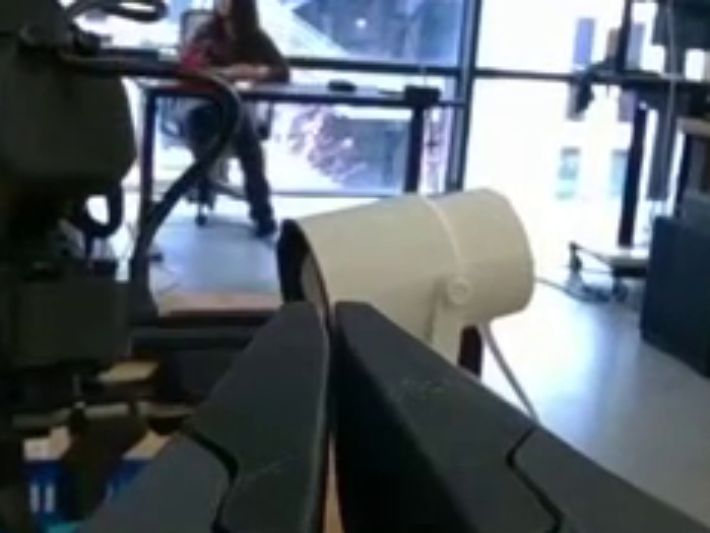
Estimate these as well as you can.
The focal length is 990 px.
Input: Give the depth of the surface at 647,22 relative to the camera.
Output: The camera is 4.00 m from the surface at 647,22.
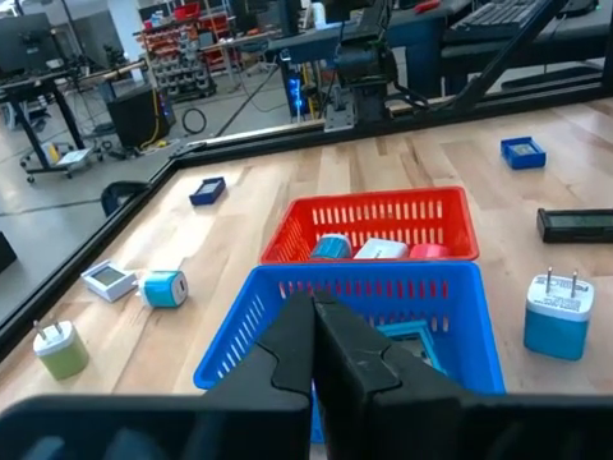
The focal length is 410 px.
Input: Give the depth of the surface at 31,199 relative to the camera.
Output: The camera is 3.46 m from the surface at 31,199.
